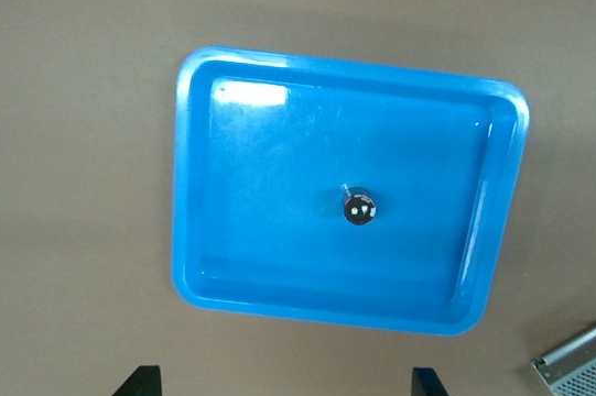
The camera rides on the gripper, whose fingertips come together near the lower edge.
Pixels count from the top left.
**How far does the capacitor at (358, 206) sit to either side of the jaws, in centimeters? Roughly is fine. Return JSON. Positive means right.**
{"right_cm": 5}

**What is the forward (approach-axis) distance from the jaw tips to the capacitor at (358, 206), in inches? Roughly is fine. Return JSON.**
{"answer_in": 10}

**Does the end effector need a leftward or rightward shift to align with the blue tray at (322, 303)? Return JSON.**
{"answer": "right"}

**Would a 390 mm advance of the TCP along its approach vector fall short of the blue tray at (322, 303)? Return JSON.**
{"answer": false}

